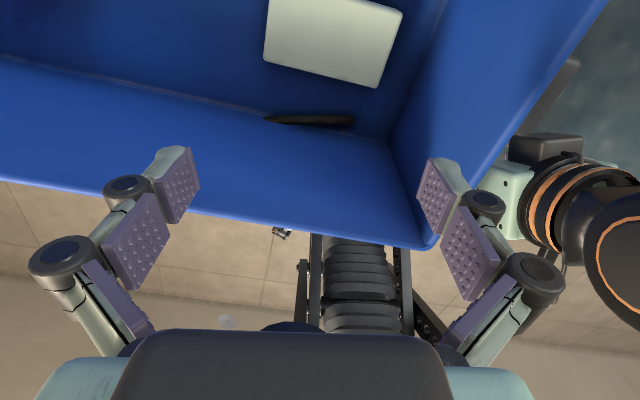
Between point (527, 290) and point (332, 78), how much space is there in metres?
0.292

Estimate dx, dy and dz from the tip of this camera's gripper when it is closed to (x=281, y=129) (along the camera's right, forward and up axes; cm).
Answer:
(-3.9, 19.5, 6.7)

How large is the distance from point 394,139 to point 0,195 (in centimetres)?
184.9

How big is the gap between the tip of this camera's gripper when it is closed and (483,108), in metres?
0.137

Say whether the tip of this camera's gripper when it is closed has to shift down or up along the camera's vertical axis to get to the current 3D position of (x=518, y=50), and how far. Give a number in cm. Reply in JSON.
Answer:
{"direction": "up", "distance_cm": 7.6}

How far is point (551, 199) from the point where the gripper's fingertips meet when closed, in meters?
0.161

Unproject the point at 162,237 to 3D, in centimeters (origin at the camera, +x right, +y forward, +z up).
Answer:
(-6.0, 11.1, -1.4)

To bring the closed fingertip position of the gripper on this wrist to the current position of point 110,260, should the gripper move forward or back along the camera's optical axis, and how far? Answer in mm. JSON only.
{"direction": "back", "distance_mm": 52}

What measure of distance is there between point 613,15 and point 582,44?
0.030 meters

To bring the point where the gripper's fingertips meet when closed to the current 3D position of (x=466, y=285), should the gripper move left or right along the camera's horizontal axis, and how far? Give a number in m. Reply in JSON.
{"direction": "right", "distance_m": 0.053}

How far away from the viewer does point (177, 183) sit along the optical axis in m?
0.121

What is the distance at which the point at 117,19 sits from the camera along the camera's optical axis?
28.7 centimetres

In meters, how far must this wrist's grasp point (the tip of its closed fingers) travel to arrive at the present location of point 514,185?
0.157

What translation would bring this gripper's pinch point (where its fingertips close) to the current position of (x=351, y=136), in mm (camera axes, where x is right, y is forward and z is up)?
(44, 223, 65)

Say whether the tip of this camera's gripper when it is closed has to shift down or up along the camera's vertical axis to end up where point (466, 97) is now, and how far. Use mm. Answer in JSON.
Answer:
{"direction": "up", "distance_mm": 63}

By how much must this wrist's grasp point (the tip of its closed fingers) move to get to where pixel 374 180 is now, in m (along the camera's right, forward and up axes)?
(0.060, 0.158, 0.006)

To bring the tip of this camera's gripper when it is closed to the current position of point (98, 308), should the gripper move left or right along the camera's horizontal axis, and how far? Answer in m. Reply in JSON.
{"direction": "left", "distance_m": 0.047}

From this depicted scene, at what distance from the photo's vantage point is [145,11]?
283 millimetres

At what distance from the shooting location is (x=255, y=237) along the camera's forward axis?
1.524 meters

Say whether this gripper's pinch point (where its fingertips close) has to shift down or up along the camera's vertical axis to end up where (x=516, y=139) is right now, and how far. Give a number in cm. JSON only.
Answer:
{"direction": "up", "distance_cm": 3.4}
